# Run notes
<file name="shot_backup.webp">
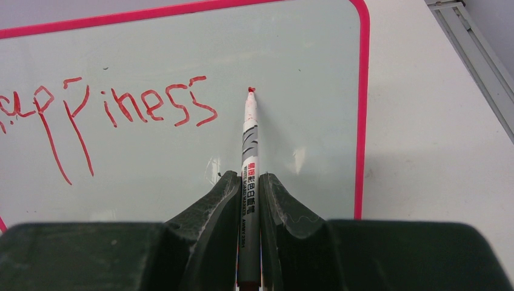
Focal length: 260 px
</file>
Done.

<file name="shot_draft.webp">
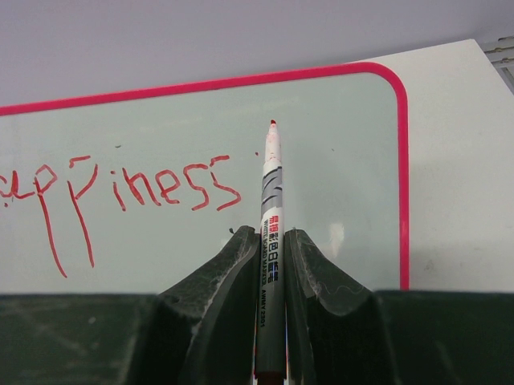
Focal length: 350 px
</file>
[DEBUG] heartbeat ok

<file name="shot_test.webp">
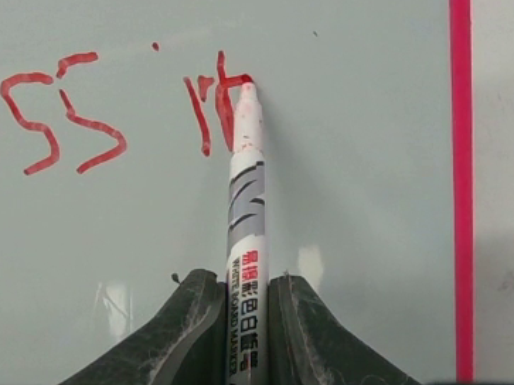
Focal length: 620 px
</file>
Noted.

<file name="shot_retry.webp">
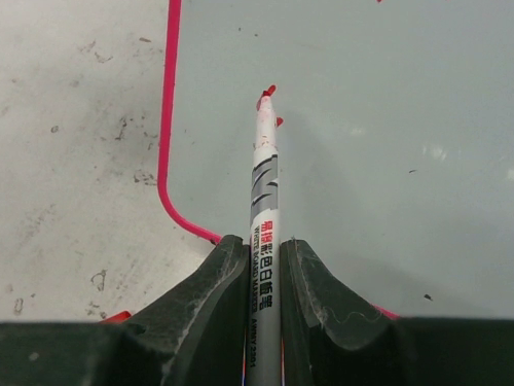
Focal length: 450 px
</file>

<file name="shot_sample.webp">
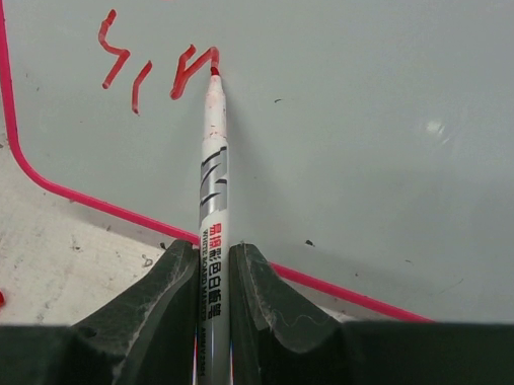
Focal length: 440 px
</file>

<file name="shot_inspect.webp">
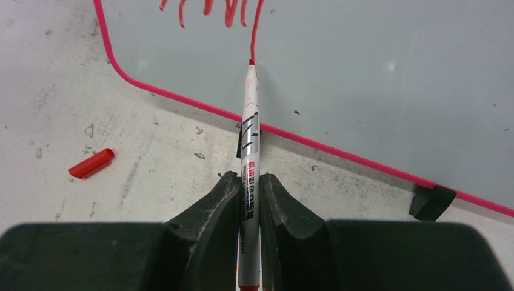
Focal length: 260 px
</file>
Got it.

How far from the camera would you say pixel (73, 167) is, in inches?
9.6
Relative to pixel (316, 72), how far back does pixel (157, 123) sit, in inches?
3.6
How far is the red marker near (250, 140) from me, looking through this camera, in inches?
5.6
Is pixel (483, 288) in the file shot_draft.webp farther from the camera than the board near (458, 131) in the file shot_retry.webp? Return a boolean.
true
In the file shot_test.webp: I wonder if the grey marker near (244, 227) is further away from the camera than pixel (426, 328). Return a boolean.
false
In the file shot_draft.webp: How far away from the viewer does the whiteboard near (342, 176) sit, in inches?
8.6
